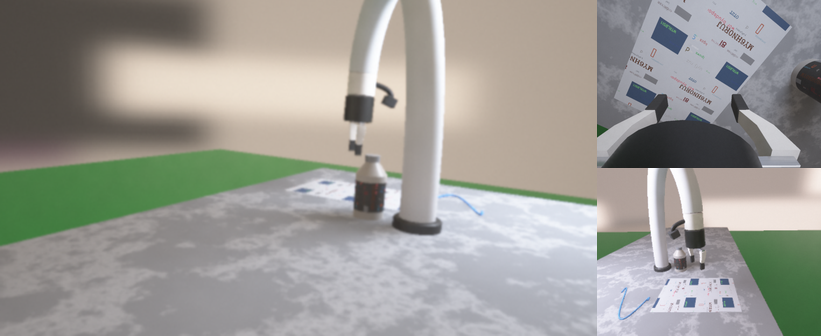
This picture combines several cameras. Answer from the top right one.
Q: Is the spot at (x=722, y=57) at less than 400 mm from the camera?
A: Yes
Q: Which is the far one, the spot at (x=810, y=81) or the spot at (x=775, y=98)? Use a full sentence.
A: In terms of distance to the camera, between the spot at (x=810, y=81) and the spot at (x=775, y=98) the larger belongs to the spot at (x=775, y=98).
Q: From where this photo was taken, how far away is the spot at (x=607, y=101)? Use a full sentence.
A: From where the picture was taken, the spot at (x=607, y=101) is about 256 mm away.
Q: please estimate depth for the spot at (x=619, y=94)
Use a full sentence.
A: From the lens, the spot at (x=619, y=94) is about 249 mm away.
Q: Find the depth of the spot at (x=735, y=84). Use a full sentence.
A: From where the picture was taken, the spot at (x=735, y=84) is about 239 mm away.
Q: What distance is the spot at (x=789, y=82) from the camera at? Use a full sentence.
A: From the viewpoint of this photo, the spot at (x=789, y=82) is 237 mm away.
